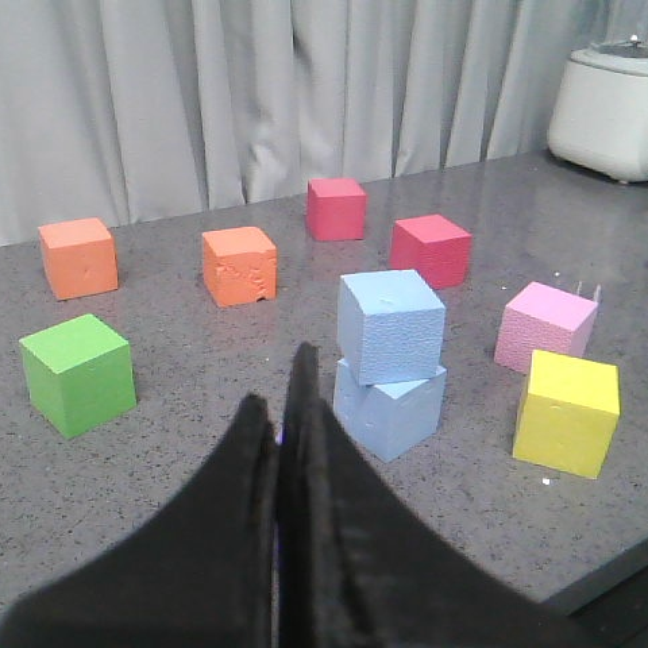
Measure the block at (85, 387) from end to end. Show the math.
Actual size ≈ 8.5 cm
Edge pixels: (61, 323), (99, 424)
Size in pixels = √((99 - 61)² + (424 - 323)²) = 108 px
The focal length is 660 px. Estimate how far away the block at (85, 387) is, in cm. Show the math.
Distance from the camera = focal length × actual size / size in pixels = 660 × 8.5 / 108 = 51.9 cm
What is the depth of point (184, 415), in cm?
52.9
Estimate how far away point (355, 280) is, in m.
0.49
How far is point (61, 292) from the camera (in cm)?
67.3
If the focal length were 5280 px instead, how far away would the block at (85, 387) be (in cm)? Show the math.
Distance from the camera = focal length × actual size / size in pixels = 5280 × 8.5 / 108 = 415.6 cm
